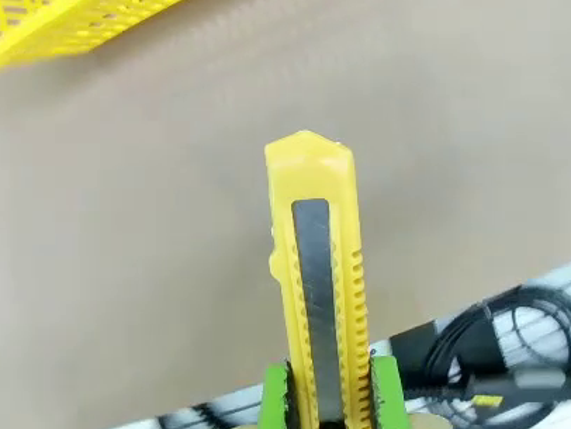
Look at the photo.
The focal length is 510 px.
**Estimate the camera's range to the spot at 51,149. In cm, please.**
43.9

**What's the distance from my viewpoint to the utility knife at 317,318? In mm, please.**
125

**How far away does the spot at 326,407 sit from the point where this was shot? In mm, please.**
131

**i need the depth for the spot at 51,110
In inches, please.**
17.0

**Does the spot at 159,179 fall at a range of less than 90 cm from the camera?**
Yes

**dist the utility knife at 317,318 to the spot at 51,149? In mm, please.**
397

